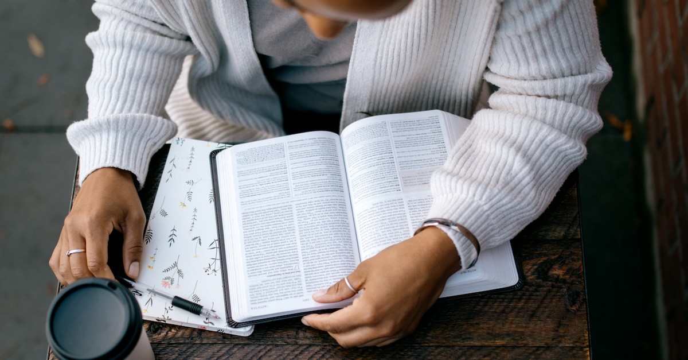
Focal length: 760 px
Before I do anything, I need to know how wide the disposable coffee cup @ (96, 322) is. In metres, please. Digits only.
0.093
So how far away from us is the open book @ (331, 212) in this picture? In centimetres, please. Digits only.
81.9
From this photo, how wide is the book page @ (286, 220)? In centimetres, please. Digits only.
14.0
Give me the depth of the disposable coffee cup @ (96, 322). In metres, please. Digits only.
0.689
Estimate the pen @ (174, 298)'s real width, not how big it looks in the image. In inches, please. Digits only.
0.4
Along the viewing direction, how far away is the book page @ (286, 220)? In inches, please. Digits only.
32.0
